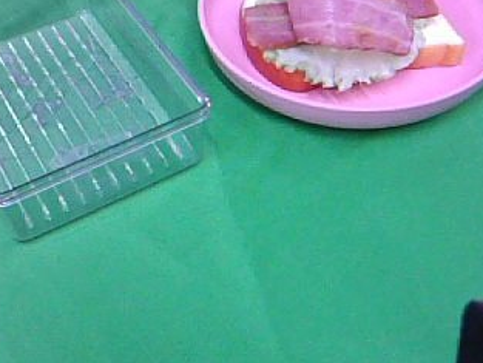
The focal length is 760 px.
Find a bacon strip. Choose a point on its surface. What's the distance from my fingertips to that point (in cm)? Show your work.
Where the fingertips would meet: at (218, 359), depth ≈ 12.1 cm
Bacon strip: at (337, 11), depth ≈ 47.0 cm
Forward = object depth − fingertip depth = 47.0 − 12.1 = 34.9 cm
Right of the fingertips ≈ 7.3 cm
Down from the fingertips ≈ -12.3 cm
Straight-line distance = √(forward² + right² + down²) = √(34.9² + 7.3² + (-12.3)²) = 37.7 cm
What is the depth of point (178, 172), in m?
0.461
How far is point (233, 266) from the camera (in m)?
0.417
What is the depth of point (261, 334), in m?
0.390
